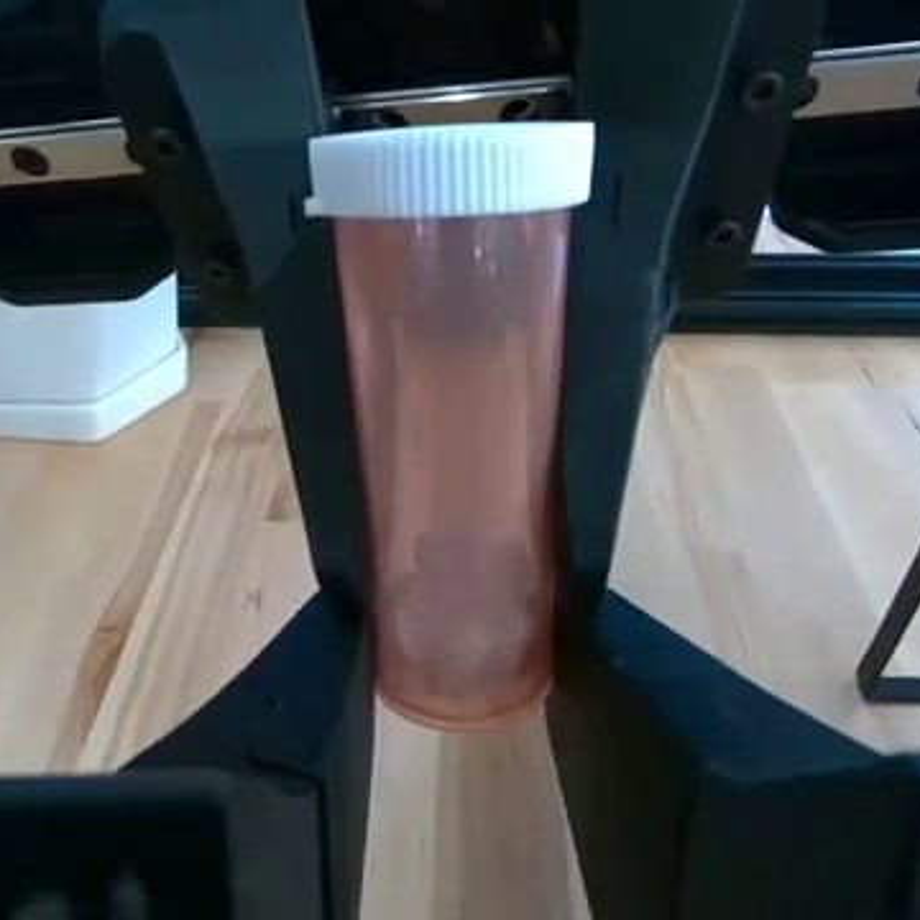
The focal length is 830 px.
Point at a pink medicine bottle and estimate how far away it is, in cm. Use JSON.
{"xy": [445, 438], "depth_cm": 8.4}
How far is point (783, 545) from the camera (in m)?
0.38
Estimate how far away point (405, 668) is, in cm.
9.2
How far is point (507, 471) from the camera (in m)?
0.09
